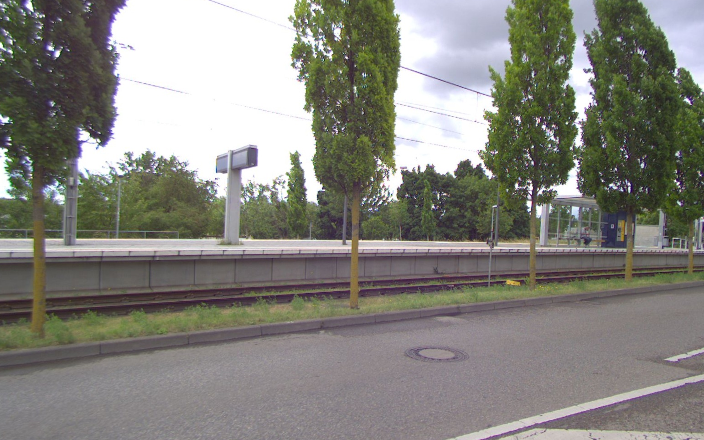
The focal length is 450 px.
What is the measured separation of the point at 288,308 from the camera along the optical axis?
9.01 m

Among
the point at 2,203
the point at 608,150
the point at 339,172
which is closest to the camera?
the point at 339,172

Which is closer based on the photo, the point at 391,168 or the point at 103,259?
the point at 391,168

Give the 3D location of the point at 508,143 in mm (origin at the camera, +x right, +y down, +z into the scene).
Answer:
(4105, -1916, 11815)

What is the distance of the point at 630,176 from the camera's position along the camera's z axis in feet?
48.5

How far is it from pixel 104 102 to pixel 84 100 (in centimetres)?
24

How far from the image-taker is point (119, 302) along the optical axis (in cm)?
1052

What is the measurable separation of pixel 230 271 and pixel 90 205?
15.6 m

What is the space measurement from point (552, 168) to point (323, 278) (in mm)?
7478

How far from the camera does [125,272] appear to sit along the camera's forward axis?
39.7ft

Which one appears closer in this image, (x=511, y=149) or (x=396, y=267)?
(x=511, y=149)

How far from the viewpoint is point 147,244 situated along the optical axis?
13.2m

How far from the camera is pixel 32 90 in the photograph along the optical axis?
5.59 meters

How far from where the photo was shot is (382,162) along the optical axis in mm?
8957

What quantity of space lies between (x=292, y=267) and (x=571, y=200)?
20360 millimetres

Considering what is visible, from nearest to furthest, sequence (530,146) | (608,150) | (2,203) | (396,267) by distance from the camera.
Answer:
(530,146)
(608,150)
(396,267)
(2,203)

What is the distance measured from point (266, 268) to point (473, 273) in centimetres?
821

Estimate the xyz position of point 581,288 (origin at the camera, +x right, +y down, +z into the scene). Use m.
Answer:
(5.72, 1.65, 11.11)

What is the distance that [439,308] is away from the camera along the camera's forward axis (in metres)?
8.31

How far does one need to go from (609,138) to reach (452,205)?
1458 inches

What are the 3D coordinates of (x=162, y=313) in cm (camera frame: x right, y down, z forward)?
(-389, 184, 918)

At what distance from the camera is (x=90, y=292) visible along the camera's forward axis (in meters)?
11.0

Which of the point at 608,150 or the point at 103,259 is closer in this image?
the point at 103,259
